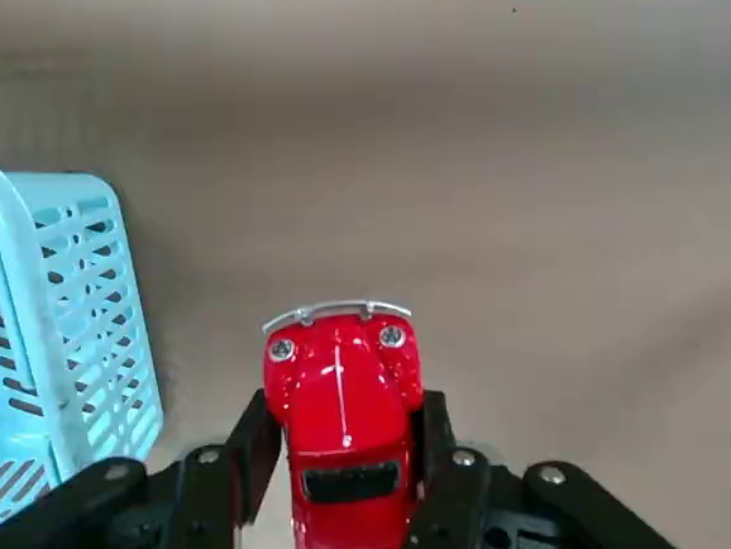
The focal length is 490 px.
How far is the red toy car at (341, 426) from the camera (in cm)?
13.0
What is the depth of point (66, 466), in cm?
27.9
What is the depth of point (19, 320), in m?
0.26
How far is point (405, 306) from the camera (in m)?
0.45
